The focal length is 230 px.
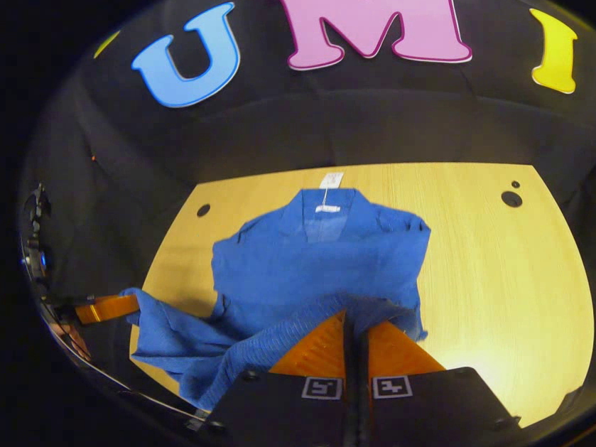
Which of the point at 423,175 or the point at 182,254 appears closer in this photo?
the point at 423,175

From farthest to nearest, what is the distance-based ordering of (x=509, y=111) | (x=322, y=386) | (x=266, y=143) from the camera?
(x=266, y=143)
(x=509, y=111)
(x=322, y=386)

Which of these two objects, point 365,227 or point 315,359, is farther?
point 365,227

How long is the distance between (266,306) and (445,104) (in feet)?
1.863

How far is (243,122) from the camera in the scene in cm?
51.8

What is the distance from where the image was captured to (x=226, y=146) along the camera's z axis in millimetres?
605

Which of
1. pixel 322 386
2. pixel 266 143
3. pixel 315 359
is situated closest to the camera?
pixel 322 386

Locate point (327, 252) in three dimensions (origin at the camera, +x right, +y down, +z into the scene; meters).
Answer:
(0.053, 0.061, 0.414)

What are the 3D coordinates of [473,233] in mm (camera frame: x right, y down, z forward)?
(330, 22, 340)

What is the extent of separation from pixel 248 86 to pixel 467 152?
560 millimetres

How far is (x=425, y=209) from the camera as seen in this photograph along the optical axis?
1.371 feet

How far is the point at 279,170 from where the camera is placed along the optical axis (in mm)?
669

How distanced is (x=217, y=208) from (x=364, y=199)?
16.95 inches

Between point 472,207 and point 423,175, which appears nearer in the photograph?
point 472,207

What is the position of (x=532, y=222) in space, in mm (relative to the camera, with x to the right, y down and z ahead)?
(483, -5, 285)

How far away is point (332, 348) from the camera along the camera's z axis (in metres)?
0.098

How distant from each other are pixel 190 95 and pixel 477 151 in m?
0.748

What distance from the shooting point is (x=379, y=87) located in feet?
1.177

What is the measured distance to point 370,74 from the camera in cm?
33.7

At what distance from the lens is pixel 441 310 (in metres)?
0.280

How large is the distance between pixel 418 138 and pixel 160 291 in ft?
2.614

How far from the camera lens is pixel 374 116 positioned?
43.0 cm

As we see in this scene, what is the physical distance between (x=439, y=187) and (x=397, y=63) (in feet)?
1.082
